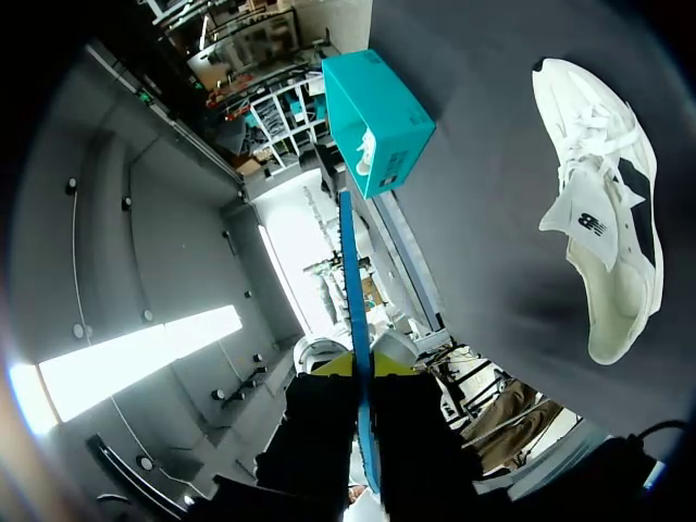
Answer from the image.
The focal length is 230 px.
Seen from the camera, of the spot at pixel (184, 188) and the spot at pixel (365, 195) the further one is the spot at pixel (184, 188).
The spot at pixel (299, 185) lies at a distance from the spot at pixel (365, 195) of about 15.6 ft.
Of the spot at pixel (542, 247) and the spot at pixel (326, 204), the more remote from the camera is the spot at pixel (326, 204).
